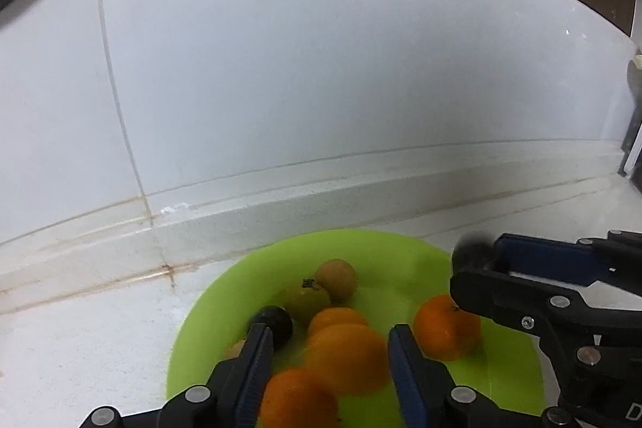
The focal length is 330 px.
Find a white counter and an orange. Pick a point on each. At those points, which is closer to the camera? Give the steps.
White counter: pixel (81, 357), depth ~ 17.6 cm
Orange: pixel (346, 357), depth ~ 14.9 cm
Depths: 14.9 < 17.6
Closer: orange
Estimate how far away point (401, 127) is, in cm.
25.0
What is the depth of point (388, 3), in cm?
17.6
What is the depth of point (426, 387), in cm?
8.2
